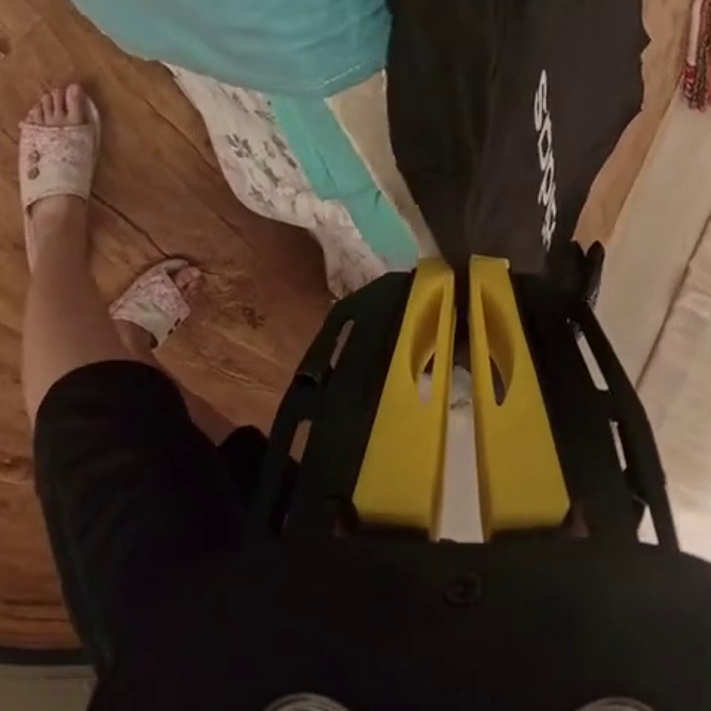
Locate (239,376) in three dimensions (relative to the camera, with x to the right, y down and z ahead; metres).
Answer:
(-0.328, 0.064, 1.197)

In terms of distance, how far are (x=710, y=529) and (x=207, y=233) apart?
149.2cm

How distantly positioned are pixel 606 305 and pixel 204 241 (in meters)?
1.13

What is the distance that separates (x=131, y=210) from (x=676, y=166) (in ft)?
5.53

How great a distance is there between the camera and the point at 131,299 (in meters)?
0.85

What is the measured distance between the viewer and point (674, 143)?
3.620 ft

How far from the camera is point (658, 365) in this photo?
998mm

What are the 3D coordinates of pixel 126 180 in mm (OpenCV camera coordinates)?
(-481, -317, 754)

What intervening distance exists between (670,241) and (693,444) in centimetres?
67.2

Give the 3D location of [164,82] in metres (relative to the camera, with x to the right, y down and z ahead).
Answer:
(-0.407, -0.488, 0.674)

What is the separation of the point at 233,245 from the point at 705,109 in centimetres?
180.8

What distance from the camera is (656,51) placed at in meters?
0.69

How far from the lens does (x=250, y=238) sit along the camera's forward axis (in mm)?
985

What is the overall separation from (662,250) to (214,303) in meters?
1.35

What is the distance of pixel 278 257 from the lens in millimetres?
1059

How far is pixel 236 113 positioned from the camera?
1.424ft

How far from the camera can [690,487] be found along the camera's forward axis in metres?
0.88

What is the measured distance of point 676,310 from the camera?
1.00 metres
